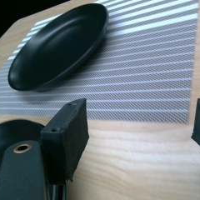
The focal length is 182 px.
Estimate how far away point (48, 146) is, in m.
0.069
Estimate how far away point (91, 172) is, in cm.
17.9
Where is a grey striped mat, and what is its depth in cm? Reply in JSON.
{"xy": [150, 71], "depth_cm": 22.0}
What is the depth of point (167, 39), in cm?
24.0
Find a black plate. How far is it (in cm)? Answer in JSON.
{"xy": [59, 46], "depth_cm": 35.5}
